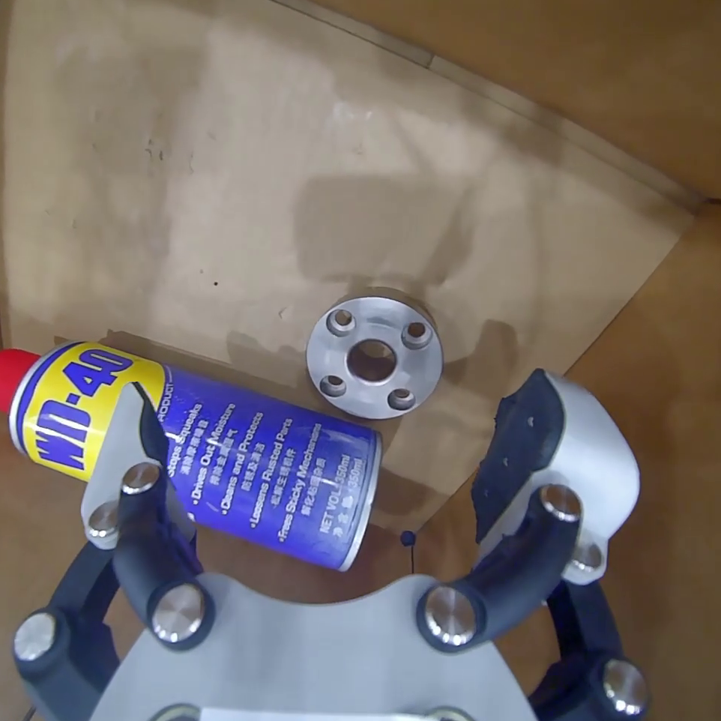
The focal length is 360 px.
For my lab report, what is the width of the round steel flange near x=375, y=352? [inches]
That'd be about 2.2 in.
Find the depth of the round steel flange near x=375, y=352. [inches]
Approximately 6.1 in.
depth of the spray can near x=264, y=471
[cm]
Close to 14.1 cm.
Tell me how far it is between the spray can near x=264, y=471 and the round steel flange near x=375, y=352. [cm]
Around 6.6 cm, point to point.
